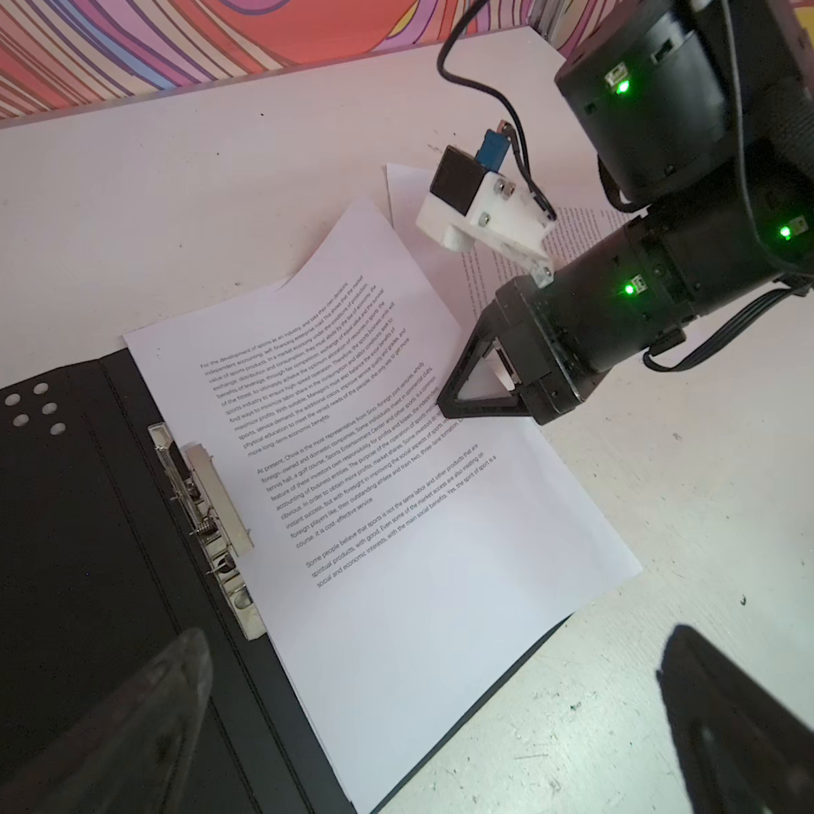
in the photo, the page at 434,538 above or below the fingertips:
above
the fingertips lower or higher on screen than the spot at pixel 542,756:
higher
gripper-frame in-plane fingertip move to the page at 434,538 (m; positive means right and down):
(0.005, 0.125)
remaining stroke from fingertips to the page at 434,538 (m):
0.171
